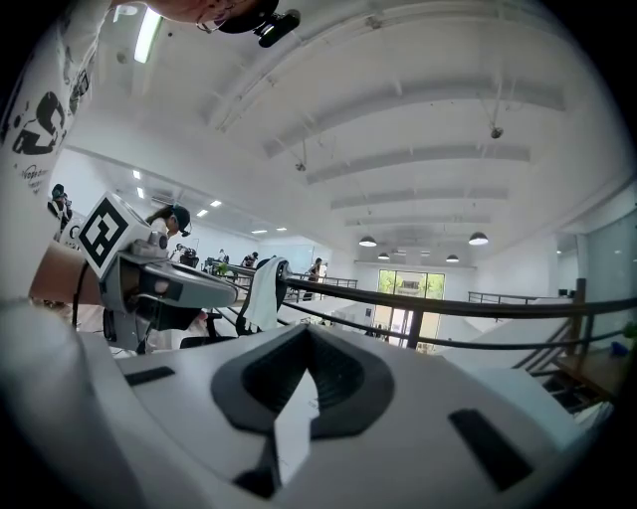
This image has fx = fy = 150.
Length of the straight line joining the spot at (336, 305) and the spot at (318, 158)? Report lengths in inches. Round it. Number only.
207
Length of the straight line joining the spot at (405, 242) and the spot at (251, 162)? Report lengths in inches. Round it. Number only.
243
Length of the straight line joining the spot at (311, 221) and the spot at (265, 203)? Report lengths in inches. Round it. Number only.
63
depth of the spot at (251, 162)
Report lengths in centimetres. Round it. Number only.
302
